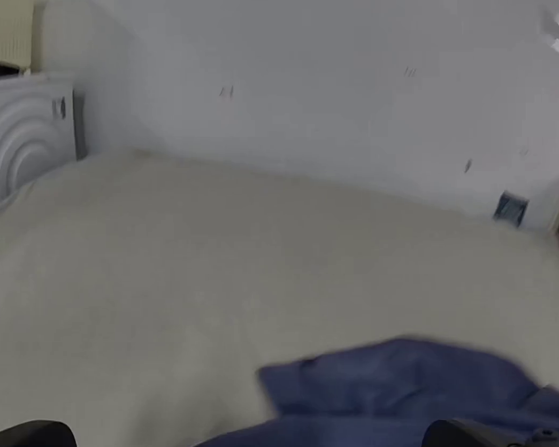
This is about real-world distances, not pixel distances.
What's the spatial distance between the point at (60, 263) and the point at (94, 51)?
106.8 centimeters.
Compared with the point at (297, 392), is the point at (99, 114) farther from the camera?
Yes.
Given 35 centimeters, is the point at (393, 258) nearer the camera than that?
No.
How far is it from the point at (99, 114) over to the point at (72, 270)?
99.9 centimeters.
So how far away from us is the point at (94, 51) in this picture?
98.5 centimeters.
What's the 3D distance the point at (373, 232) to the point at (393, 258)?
10.9 centimeters.
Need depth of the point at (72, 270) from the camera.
38.3 centimeters.
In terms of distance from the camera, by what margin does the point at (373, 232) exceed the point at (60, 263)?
27.5 centimeters.
